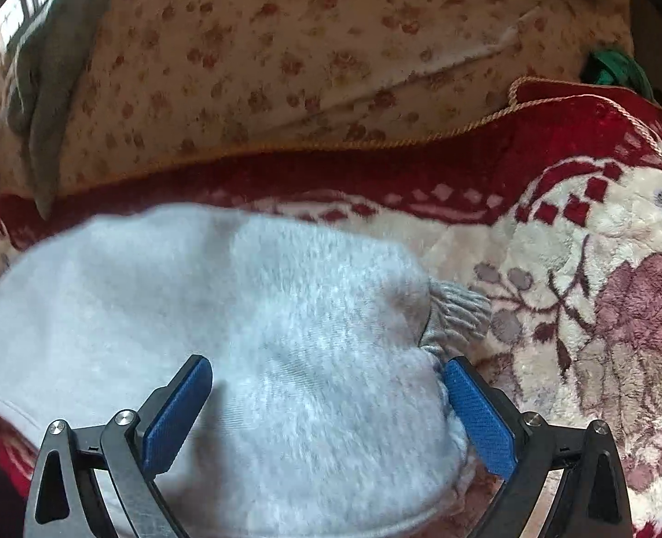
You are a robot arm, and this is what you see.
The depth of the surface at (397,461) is 7.8 cm.
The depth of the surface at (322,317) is 11.5 cm.
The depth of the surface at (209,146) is 32.4 cm.
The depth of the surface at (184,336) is 12.8 cm.
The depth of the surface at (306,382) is 10.0 cm.
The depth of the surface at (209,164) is 33.2 cm.
